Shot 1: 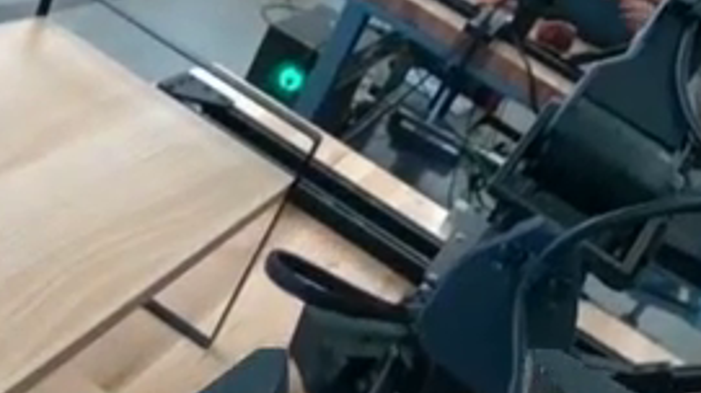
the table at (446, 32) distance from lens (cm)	177
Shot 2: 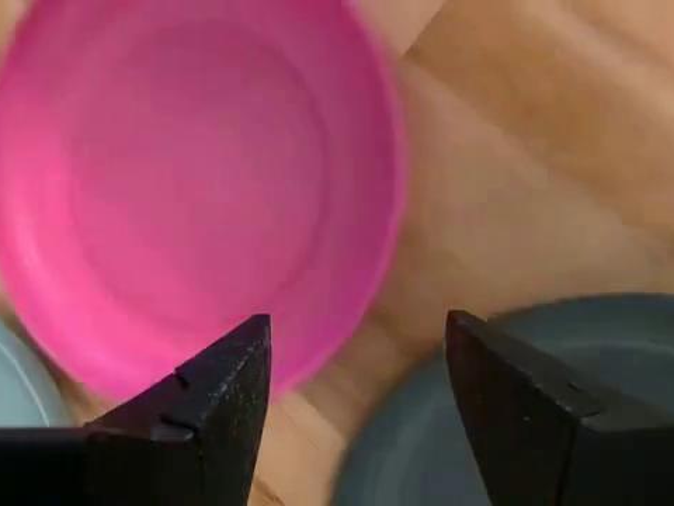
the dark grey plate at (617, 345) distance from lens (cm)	15
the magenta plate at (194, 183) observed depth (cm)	20
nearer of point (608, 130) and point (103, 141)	point (608, 130)
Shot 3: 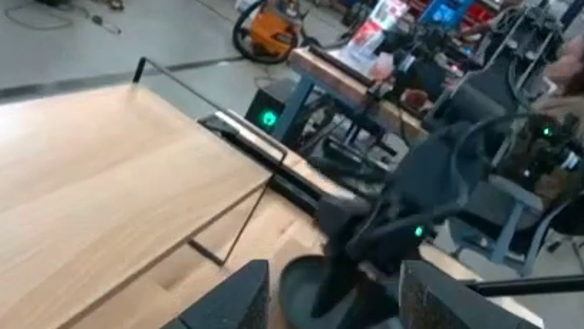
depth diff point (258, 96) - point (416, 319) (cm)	234
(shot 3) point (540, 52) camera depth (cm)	52
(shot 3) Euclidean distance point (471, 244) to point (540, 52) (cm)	179
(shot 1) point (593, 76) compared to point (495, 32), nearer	point (593, 76)
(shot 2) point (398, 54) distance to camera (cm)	18
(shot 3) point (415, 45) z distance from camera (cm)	189
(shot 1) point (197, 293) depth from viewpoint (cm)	64
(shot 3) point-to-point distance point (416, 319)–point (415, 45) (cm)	193
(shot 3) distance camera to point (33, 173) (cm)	35
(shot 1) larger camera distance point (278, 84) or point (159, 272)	point (278, 84)
